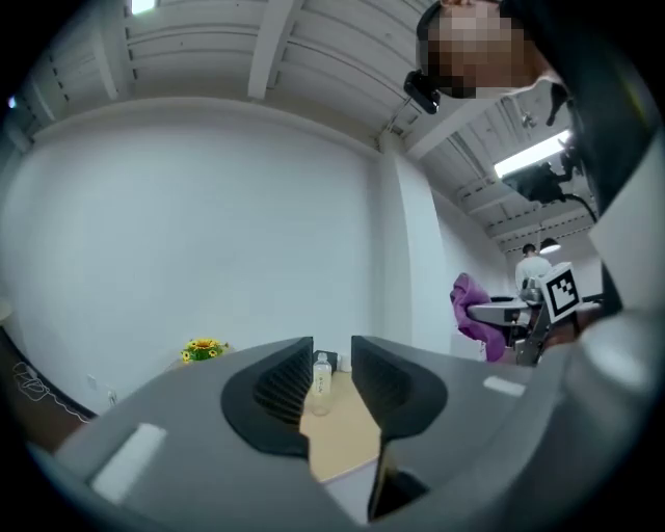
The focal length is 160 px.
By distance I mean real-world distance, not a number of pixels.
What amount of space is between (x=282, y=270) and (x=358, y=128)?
1.805 m

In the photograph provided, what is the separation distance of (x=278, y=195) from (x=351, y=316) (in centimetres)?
96.3

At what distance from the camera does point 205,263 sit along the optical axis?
0.714 m

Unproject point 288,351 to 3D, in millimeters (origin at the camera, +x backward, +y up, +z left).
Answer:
(-88, -54, 27)

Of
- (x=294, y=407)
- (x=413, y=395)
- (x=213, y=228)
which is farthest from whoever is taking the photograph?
(x=213, y=228)

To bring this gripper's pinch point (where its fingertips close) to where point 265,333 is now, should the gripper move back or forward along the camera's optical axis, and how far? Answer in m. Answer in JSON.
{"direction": "forward", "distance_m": 0.672}

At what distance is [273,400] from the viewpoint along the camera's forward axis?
0.214 ft

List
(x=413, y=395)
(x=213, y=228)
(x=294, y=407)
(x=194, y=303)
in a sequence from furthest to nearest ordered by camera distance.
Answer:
(x=213, y=228), (x=194, y=303), (x=294, y=407), (x=413, y=395)

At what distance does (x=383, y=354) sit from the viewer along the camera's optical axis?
80 millimetres

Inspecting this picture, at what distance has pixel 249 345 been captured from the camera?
0.730 metres

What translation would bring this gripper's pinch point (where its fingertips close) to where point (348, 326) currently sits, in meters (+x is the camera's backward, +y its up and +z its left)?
(-0.899, -0.365, -0.103)

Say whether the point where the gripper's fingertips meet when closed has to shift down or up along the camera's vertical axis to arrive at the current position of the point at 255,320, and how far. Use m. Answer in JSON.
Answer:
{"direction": "down", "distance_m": 0.250}

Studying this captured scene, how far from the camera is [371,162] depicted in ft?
5.083

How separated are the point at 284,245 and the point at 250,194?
41.0cm

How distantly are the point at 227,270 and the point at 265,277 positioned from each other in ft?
0.711

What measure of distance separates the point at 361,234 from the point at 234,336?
110.7 centimetres

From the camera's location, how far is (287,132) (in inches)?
44.28

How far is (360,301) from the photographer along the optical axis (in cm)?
109.1

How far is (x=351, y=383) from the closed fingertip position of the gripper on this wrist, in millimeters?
724

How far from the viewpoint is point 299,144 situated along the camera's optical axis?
1.156m

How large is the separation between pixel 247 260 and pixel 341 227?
693 millimetres

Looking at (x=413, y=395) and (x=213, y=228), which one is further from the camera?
(x=213, y=228)

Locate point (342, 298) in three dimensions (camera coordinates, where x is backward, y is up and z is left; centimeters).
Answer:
(-103.6, -22.9, -6.9)

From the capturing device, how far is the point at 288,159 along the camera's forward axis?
1.077 m

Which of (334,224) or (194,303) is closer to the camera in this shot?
(194,303)

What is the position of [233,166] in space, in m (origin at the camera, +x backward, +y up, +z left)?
(-0.873, 0.678, 0.682)

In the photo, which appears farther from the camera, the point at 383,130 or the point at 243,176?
the point at 383,130
